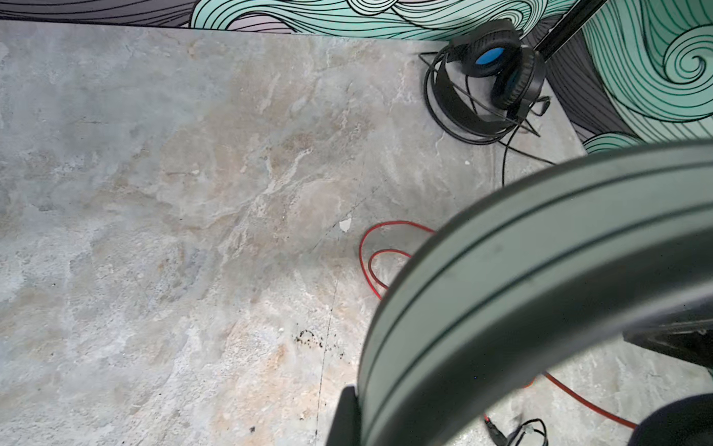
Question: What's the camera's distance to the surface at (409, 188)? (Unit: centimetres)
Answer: 51.0

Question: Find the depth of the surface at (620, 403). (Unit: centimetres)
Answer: 50.0

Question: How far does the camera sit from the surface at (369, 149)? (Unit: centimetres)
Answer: 51.1

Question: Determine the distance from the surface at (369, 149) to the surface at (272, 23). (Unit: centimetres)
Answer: 24.7

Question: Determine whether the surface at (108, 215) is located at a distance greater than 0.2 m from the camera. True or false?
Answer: true

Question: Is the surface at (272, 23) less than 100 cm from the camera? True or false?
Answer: true

